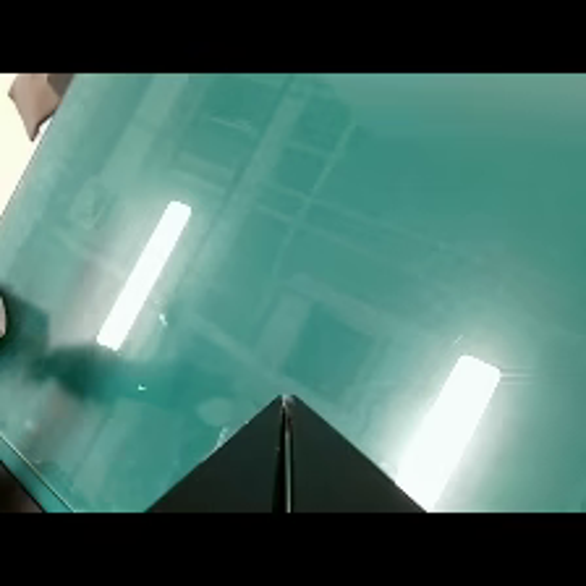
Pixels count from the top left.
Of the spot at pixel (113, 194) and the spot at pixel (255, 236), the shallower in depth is the spot at pixel (255, 236).
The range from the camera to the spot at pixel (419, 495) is 43.1 cm.
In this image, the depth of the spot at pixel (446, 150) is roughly 49.7 cm.
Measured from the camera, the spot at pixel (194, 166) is 65.6 cm away.
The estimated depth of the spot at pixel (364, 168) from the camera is 53.5 cm.
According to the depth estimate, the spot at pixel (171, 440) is 57.0 cm from the camera.
